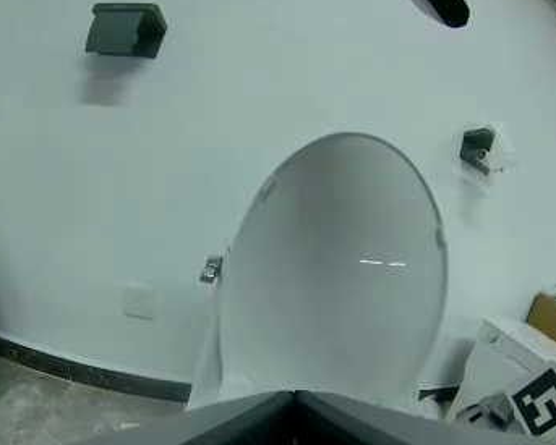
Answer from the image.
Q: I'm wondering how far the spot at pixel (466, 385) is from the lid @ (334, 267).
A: Best guess: 98.1 cm.
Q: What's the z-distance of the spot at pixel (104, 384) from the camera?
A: The spot at pixel (104, 384) sits about 65.1 cm away.
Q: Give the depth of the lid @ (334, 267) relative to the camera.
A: I'd say 35.3 cm.
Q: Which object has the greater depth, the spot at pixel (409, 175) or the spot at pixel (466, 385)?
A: The spot at pixel (466, 385) is more distant.
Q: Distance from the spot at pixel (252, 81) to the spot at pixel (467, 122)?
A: 77.7 cm or so.
